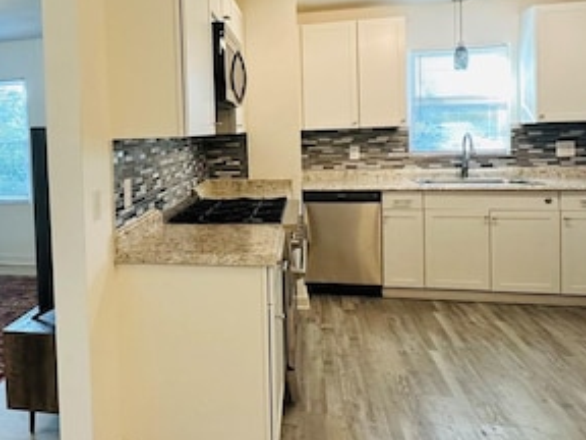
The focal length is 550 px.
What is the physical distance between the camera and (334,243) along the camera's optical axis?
4682 millimetres

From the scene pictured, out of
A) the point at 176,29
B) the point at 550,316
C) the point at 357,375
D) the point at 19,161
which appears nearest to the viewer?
the point at 176,29

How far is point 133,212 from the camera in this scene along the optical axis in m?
2.43

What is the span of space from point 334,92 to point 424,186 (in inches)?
40.5

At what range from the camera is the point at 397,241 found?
4673mm

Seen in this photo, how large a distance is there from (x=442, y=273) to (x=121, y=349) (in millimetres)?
3082

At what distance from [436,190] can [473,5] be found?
1662mm

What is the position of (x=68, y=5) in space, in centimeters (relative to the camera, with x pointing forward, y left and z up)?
(166, 75, 72)

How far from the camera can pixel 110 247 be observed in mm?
2073

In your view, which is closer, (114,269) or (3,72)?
(114,269)

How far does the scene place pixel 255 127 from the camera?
4.41 m

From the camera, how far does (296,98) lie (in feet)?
14.4

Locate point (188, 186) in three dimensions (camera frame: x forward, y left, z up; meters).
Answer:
(3.65, 0.72, 0.23)

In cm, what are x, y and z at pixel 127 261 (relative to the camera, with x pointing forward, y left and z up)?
(210, 66, -16)

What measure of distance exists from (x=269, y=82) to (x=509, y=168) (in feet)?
7.07

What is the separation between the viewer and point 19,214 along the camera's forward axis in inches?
211

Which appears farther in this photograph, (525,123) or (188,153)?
(525,123)

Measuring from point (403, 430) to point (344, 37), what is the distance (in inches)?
122

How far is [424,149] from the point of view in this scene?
5136 millimetres

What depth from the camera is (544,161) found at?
5.11 meters

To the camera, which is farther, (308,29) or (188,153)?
(308,29)

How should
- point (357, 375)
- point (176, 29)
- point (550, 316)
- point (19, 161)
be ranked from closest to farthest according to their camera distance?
point (176, 29), point (357, 375), point (550, 316), point (19, 161)

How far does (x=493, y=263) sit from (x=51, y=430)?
134 inches
